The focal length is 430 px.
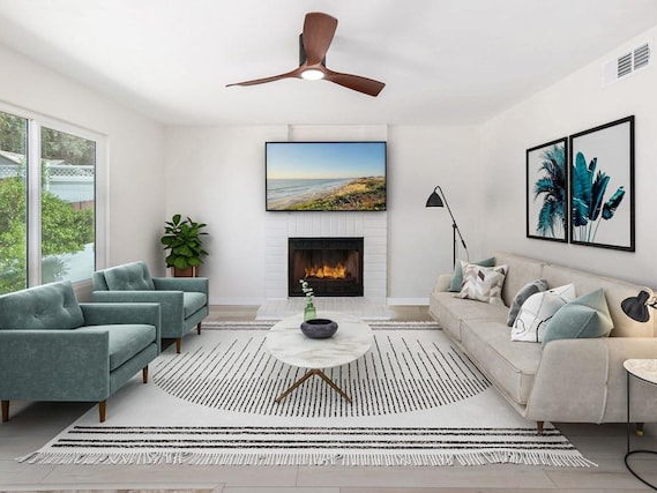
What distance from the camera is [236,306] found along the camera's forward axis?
6294 mm

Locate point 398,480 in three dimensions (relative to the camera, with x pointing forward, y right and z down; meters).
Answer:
(2.17, 0.35, 1.18)

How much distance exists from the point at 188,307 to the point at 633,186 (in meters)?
3.91

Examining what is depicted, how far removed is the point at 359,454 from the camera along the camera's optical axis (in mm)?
2404

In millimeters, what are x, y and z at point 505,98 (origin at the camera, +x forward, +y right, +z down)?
(4733, 1948, -1629)

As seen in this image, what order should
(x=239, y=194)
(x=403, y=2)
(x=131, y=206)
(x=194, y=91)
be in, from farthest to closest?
(x=239, y=194) > (x=131, y=206) > (x=194, y=91) > (x=403, y=2)

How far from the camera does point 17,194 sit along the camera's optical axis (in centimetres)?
362

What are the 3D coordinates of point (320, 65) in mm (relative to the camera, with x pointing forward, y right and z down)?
(2881, -52, -1203)

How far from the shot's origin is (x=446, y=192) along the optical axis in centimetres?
630

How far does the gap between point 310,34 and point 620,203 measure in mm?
2540

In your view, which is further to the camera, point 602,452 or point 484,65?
point 484,65

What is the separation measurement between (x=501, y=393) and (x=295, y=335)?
5.07ft

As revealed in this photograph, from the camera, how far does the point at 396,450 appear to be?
2438mm

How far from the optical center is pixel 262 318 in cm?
550

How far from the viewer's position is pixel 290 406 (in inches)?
118

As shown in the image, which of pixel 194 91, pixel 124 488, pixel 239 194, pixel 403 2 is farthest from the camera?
pixel 239 194

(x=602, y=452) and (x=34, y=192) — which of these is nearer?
(x=602, y=452)

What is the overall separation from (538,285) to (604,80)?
170 centimetres

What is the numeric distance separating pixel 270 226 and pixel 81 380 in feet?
12.7

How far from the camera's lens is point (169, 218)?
21.3 ft

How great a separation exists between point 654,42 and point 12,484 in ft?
15.1

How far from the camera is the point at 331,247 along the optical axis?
20.7ft

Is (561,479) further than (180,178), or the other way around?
(180,178)
